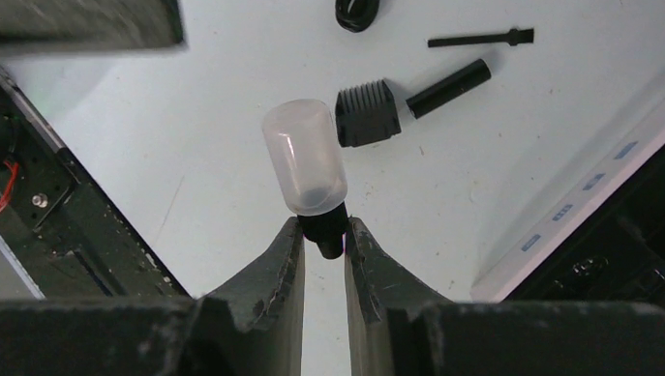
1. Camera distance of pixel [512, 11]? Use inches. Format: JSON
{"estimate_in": 12.7}
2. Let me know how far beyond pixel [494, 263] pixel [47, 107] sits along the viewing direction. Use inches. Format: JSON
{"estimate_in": 3.4}
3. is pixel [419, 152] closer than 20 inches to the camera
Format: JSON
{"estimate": true}
